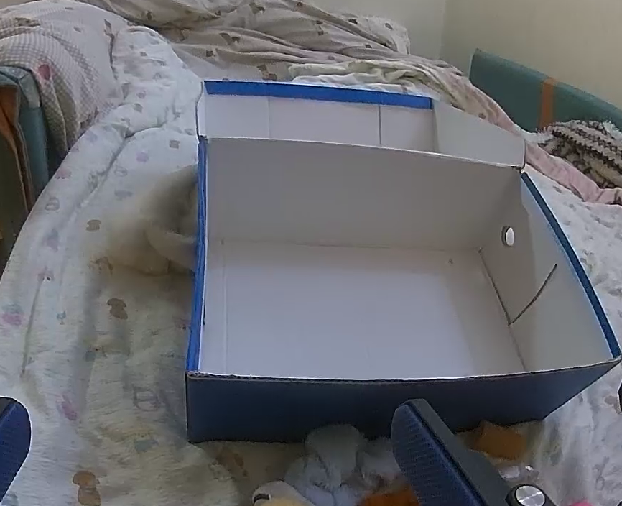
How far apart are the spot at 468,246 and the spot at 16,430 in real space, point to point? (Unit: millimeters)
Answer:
Close to 505 millimeters.
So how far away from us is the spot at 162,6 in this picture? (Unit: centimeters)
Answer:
I'd estimate 134.9 centimeters.
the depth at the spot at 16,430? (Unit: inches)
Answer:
The depth is 3.3 inches.
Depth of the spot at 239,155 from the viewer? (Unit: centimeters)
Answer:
Approximately 38.4 centimeters.
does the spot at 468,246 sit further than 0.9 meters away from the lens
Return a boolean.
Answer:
false
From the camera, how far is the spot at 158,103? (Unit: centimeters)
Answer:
I'd estimate 79.5 centimeters.
